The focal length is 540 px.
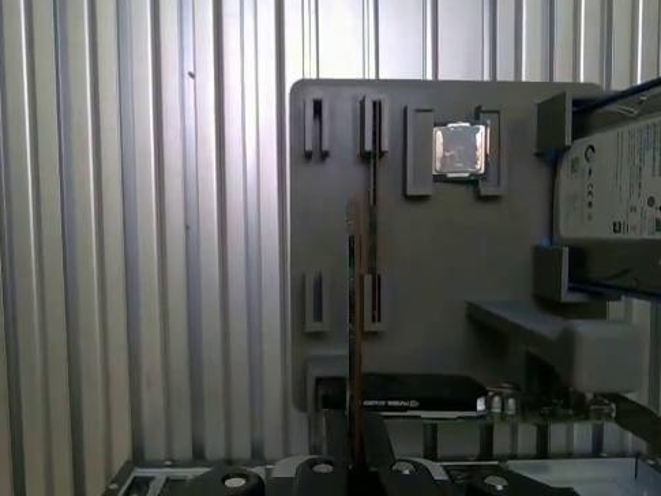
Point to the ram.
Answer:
(357, 324)

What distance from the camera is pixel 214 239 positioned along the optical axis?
0.35 metres

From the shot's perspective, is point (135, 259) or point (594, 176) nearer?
point (594, 176)

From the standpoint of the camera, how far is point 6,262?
0.34 metres

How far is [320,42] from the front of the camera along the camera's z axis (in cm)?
34.9

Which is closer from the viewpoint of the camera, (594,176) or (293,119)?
(594,176)

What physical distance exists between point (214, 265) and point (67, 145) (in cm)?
12.1

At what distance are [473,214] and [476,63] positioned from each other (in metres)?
0.10

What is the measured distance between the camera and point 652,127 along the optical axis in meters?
0.26

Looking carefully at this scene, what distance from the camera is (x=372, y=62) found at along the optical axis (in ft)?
1.15

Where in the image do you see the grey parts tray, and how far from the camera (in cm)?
(449, 270), 35.3 cm

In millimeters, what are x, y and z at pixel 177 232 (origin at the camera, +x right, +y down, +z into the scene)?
(-99, -10, 345)

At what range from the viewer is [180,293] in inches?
13.65

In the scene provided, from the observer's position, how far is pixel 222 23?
0.34m

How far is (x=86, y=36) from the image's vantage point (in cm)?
33.8

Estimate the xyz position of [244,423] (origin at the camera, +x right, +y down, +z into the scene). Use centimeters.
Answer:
(-5.7, 11.7, 35.3)

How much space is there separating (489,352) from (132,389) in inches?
9.32

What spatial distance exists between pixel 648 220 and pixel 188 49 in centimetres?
28.1

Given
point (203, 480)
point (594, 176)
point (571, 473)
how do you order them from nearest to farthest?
point (203, 480) < point (594, 176) < point (571, 473)
